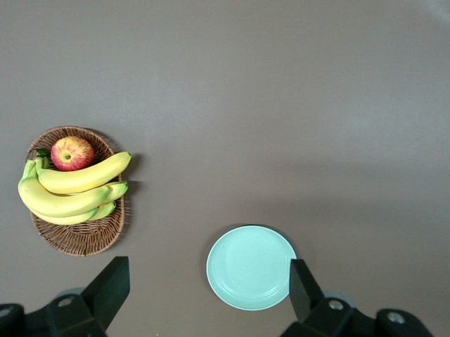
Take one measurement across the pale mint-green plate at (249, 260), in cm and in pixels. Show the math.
Physical size ≈ 19.5 cm
Edges: (241, 308), (258, 226)
Size in pixels = √((258 − 241)² + (308 − 226)²) = 84 px
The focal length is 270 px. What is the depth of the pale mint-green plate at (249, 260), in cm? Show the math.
Depth = focal length × physical size / size in pixels = 270 × 19.5 / 84 = 62.7 cm
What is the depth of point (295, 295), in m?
0.138
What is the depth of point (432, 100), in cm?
55.8
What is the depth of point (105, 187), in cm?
52.0
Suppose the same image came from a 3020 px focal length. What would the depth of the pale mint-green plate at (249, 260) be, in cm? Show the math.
Depth = focal length × physical size / size in pixels = 3020 × 19.5 / 84 = 701.1 cm
